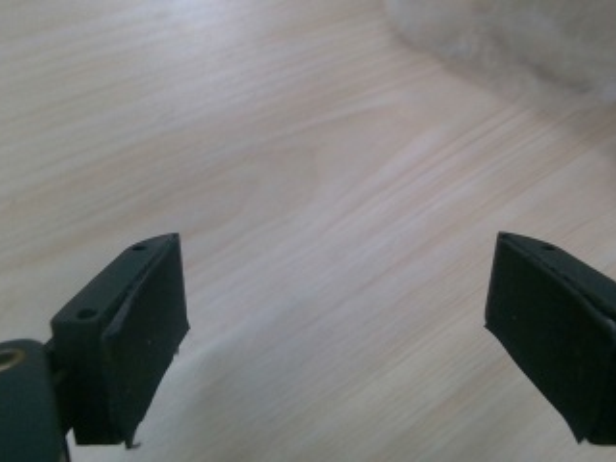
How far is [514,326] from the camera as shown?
0.286 ft

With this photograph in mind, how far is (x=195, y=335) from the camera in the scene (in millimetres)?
147

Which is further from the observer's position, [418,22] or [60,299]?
[418,22]

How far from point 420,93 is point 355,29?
0.055m

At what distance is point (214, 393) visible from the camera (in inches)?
5.47

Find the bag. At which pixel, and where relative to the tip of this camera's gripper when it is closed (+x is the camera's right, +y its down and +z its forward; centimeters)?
[580,49], offset (12.4, -9.4, 8.8)

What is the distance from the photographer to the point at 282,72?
20.9 centimetres

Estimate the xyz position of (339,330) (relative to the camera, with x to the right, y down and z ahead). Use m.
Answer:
(0.011, 0.036, 0.154)

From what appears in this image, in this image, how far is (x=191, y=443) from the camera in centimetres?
13.2

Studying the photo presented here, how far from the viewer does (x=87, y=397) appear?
6.4 cm

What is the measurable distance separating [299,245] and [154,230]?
5.7cm

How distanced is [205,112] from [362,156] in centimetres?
7.5

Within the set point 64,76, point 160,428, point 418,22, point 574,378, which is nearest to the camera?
point 574,378

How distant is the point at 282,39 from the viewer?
0.726 ft

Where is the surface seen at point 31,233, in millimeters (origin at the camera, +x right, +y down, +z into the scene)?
(-106, 1, 156)

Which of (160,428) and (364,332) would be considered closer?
(160,428)

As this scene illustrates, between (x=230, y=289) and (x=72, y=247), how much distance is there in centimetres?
6.3

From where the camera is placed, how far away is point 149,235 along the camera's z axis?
0.530 ft
